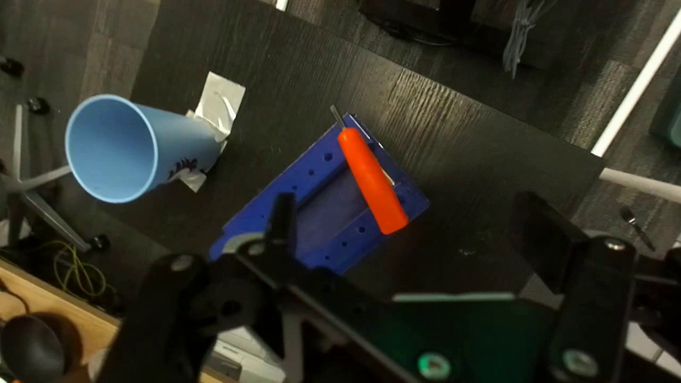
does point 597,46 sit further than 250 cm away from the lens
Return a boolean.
False

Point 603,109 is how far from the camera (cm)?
123.5

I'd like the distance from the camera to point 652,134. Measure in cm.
120.6

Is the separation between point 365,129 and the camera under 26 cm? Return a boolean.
False

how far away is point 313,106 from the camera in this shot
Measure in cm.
43.6

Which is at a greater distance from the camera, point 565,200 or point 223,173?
point 223,173

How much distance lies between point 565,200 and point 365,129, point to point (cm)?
21.6

